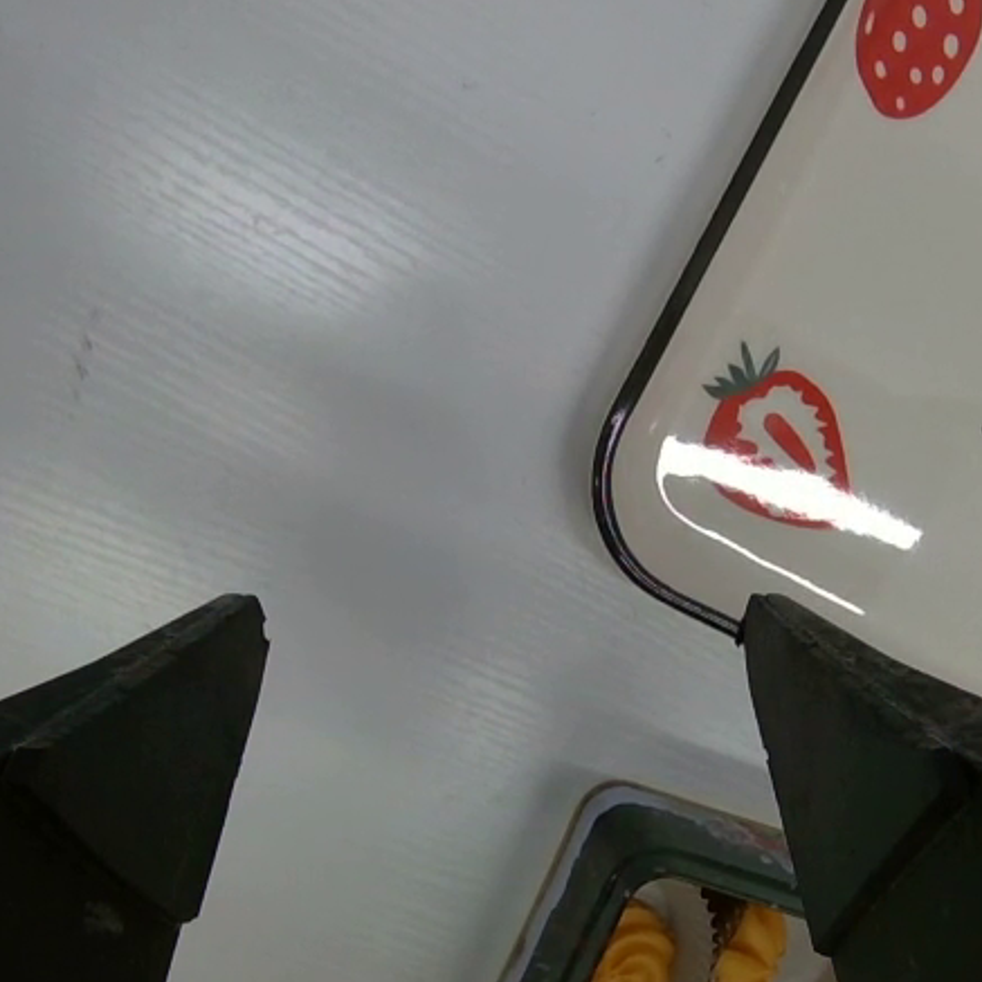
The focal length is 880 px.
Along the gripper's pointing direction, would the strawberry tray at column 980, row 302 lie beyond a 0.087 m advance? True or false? true
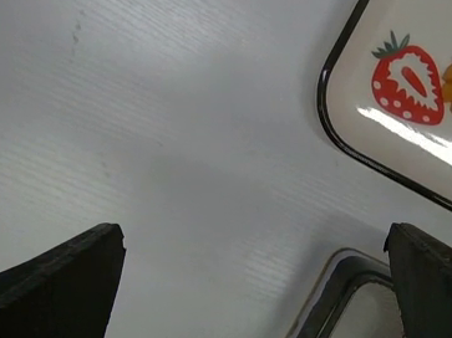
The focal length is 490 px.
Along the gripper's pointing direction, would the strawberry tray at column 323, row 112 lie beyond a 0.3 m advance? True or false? false
